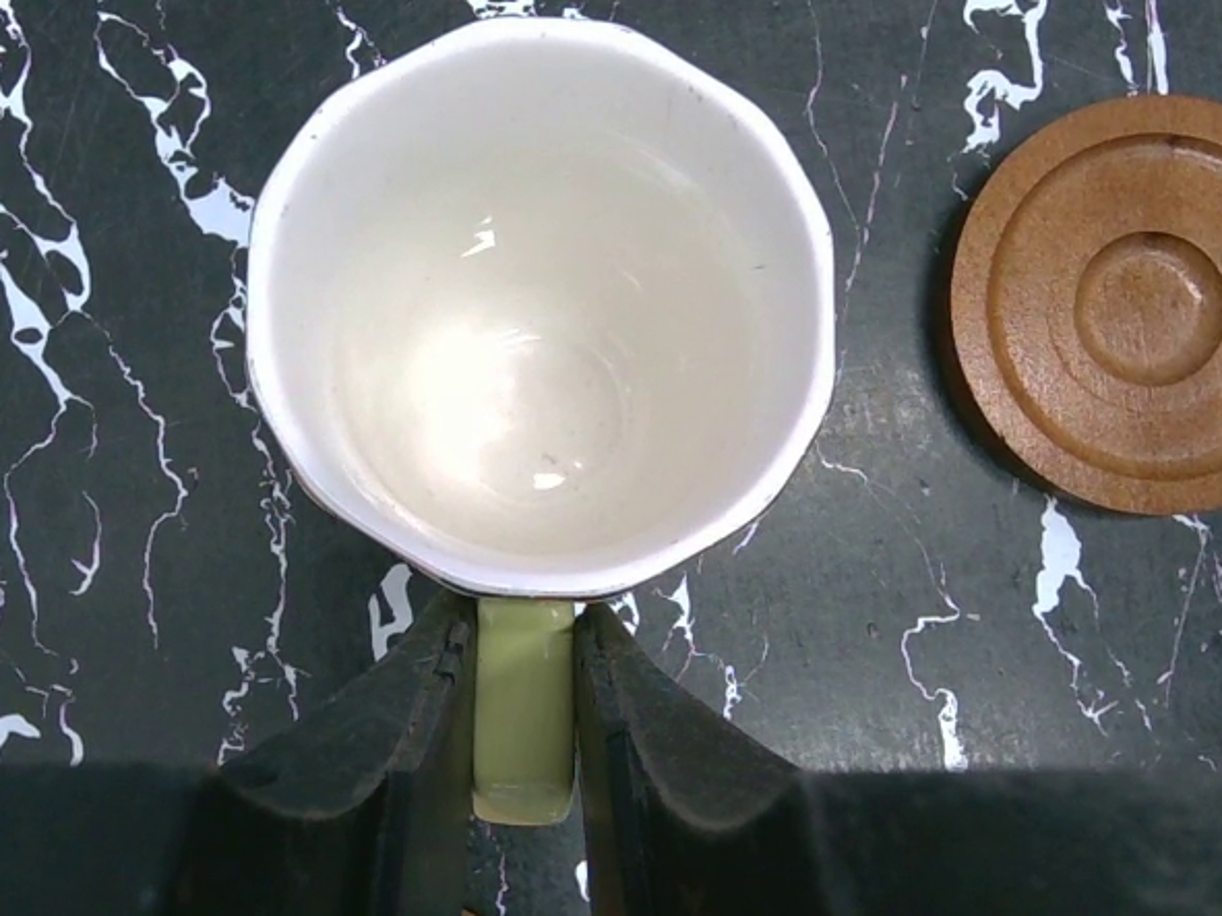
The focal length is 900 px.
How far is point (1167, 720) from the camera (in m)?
0.237
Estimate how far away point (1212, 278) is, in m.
0.233
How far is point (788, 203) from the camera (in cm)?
12.6
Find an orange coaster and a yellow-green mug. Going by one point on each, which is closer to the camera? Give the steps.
Orange coaster: pixel (1158, 282), depth ≈ 23.5 cm
Yellow-green mug: pixel (544, 251), depth ≈ 14.5 cm
Comparison: 14.5 < 23.5
Closer to the camera: yellow-green mug
